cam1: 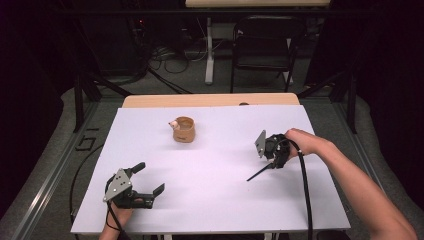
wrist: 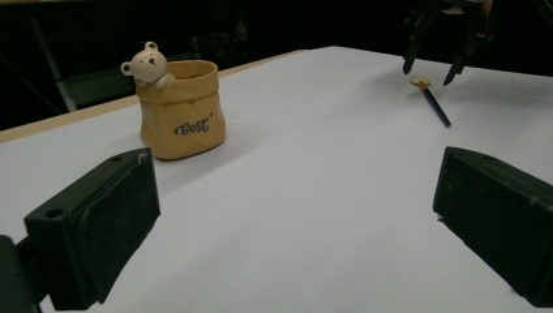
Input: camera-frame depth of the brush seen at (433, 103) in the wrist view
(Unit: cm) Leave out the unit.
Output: 36.9
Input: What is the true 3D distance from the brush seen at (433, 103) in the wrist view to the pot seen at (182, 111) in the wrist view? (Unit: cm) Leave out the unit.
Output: 31.4
